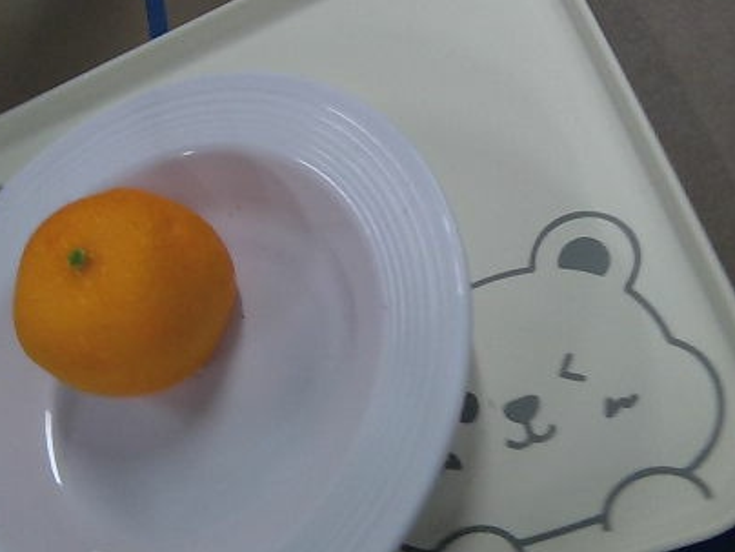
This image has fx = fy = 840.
quick one: does the tray at (624, 432) move right or left to get to the orange at (126, 288)?
1) left 2) right
Answer: 1)
Imagine someone sliding the tray at (624, 432) over to the plate at (188, 525). Right or left, in the image?
1) right 2) left
Answer: 2)
Is the width of the orange at (126, 288) small enough for fingers that open to 4 cm?
1) Yes 2) No
Answer: 2)
To bring the plate at (188, 525) over to the tray at (624, 432), does the robot need to move it down or up in the image?
1) down 2) up
Answer: 2)
